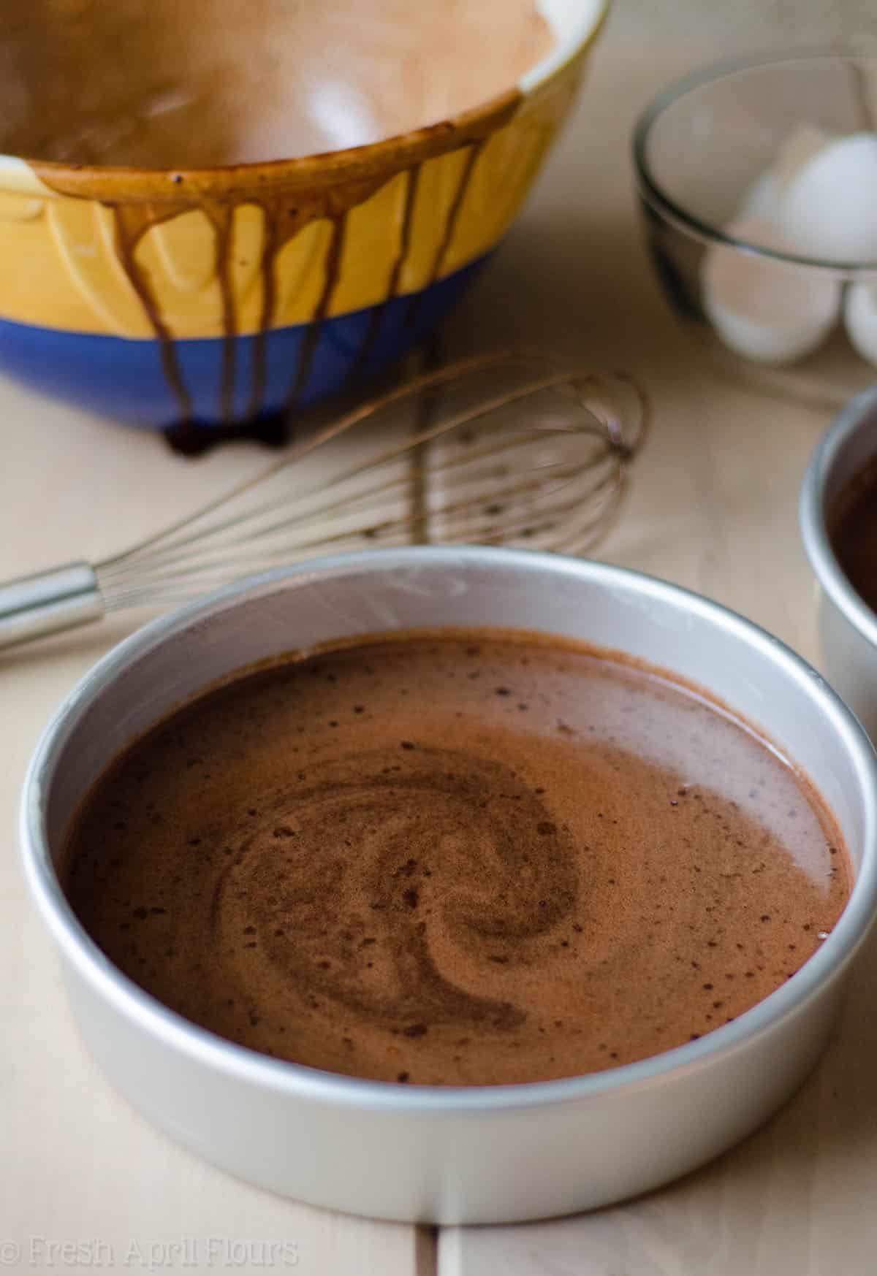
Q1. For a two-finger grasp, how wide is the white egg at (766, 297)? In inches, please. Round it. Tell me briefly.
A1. Close to 2 inches.

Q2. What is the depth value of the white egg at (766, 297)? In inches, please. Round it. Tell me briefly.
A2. About 31 inches from the camera.

